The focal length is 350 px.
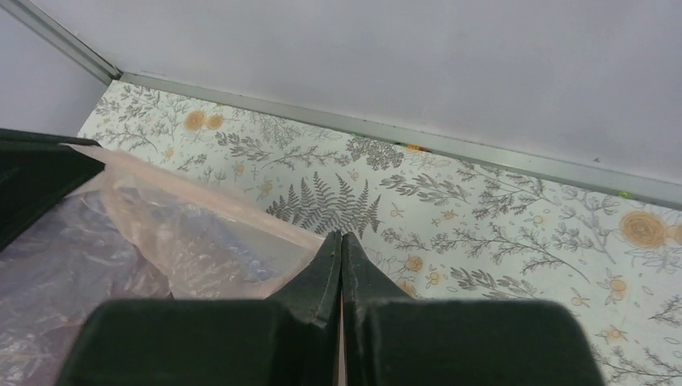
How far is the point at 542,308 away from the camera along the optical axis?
34mm

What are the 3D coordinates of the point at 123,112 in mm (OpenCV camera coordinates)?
(-394, -150, 615)

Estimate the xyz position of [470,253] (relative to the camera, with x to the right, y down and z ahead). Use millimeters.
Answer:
(141, 63, 386)

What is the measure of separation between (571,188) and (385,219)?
21.0 centimetres

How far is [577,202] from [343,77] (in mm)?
301

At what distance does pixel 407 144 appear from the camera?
1.497 feet

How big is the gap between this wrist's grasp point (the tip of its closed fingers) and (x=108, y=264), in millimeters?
133

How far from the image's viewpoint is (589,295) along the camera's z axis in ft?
1.127

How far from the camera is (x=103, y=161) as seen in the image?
183mm

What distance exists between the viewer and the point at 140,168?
0.185 meters

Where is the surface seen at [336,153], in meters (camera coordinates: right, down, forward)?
(-0.011, -0.060, 0.475)

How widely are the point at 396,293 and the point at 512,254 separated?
340 millimetres

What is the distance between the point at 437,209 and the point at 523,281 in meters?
0.119

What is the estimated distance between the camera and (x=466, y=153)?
431mm

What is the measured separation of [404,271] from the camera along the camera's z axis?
1.303ft

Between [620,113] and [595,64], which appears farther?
[620,113]

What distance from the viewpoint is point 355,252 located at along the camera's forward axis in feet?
0.388

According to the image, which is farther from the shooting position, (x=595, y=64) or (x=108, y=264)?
(x=595, y=64)

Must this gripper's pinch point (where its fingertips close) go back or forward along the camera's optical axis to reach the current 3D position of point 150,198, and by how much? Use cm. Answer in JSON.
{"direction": "forward", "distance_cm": 3.3}

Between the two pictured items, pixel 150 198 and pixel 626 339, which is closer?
pixel 150 198

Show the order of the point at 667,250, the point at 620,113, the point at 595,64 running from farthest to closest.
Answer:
the point at 667,250, the point at 620,113, the point at 595,64

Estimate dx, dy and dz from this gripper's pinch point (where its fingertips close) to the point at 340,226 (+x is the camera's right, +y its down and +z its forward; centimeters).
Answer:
(-0.4, 1.8, 28.7)

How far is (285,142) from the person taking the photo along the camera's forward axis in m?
0.502

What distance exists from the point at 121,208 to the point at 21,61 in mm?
601

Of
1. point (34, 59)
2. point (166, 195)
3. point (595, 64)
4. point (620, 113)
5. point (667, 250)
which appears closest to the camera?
point (166, 195)

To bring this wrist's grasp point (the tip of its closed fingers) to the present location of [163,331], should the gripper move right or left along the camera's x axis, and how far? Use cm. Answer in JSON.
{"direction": "left", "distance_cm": 1.6}

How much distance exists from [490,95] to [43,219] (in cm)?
36.9
